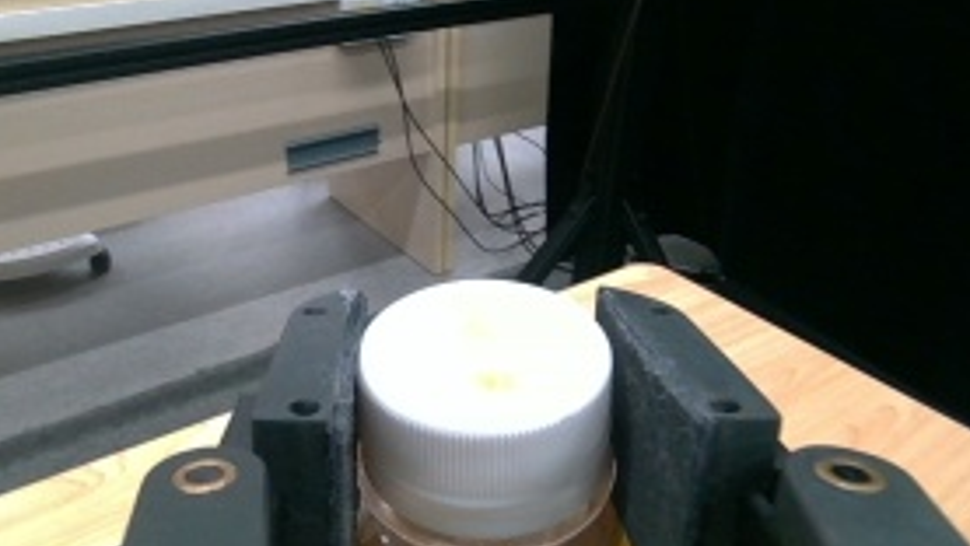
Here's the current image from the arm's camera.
camera range to the white cap at (x=485, y=355):
4 inches
the white cap at (x=485, y=355) real width:
1 inch
